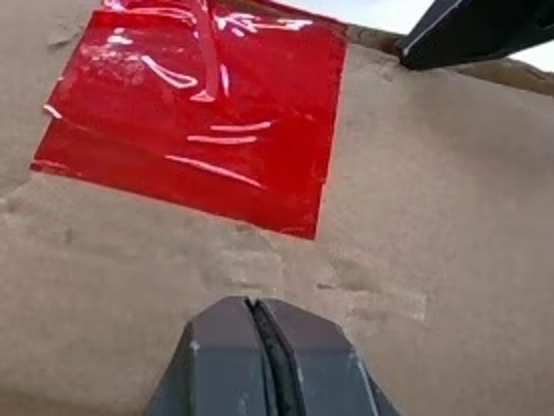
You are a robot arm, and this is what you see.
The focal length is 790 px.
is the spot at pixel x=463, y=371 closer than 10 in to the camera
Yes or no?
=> Yes.
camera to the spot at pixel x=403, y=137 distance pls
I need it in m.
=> 0.153 m.
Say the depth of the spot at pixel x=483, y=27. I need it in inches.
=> 5.7 in.
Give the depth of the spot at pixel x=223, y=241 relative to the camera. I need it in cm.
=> 12.2 cm.
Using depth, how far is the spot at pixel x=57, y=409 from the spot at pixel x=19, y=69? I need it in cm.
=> 6.5 cm.
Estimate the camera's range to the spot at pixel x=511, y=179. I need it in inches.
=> 6.1 in.
